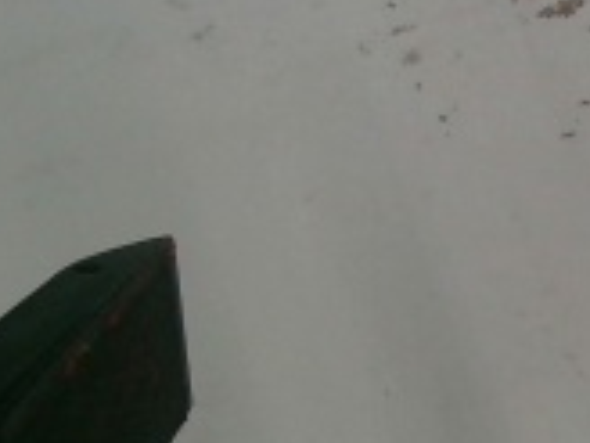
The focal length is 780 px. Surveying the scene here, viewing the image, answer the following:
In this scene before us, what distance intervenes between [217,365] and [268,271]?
0.105 ft

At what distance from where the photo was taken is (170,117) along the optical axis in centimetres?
26.2

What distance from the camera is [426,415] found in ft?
0.783

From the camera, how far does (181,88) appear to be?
0.861 feet

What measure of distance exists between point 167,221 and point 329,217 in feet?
0.164

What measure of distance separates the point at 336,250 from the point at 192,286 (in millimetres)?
45

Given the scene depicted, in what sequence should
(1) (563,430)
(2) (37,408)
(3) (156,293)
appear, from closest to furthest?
(2) (37,408) < (3) (156,293) < (1) (563,430)

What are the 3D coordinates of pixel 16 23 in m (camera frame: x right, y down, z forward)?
(-0.086, -0.063, 0.271)

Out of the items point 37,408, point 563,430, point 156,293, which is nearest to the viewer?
point 37,408

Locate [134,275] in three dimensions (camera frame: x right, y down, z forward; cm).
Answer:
(-1.7, 0.6, 9.0)

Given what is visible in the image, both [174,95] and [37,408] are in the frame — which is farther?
[174,95]

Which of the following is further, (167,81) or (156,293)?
(167,81)

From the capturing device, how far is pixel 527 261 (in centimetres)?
24.2

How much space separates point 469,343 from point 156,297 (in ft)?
0.543

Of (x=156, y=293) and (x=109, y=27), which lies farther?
(x=109, y=27)

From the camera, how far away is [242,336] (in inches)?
9.79

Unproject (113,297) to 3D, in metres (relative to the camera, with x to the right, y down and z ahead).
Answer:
(-0.018, 0.008, 0.084)

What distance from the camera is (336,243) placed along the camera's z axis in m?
0.250

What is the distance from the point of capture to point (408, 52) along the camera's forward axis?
0.256m

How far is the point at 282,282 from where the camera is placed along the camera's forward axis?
9.84 inches

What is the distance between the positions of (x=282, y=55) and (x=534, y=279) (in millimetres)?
109

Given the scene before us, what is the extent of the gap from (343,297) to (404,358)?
0.027 metres

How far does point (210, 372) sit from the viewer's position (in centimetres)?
24.8
